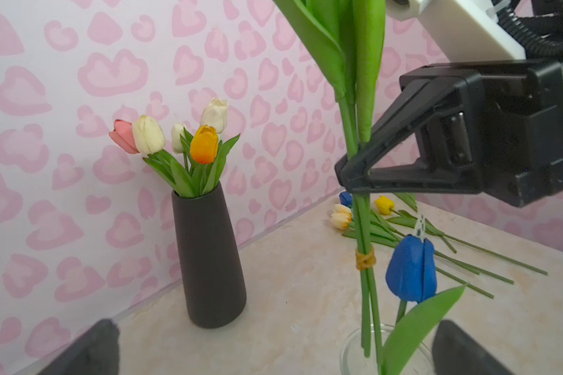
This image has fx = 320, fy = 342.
### Which way across the photo must the orange tulip at (204, 144) be dragged so that it reaches the blue tulip at (413, 275)? Pick right or left.
A: left
B: right
B

### Pick right or left: which way should the green leaf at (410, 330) move to be centred horizontally in this photo?
A: left
B: right
A

### quick one: does the green leaf move right or left to get to the black vase?
A: left
B: right
A

### Would you say the blue tulip at (413, 275) is farther from the viewer than the black vase, or closer to the viewer?
A: farther
B: closer
B

### Thinking about the orange tulip at (204, 144), would the green leaf need to go farther away from the camera or closer to the camera to end up in the same spot?
A: farther
B: closer
A

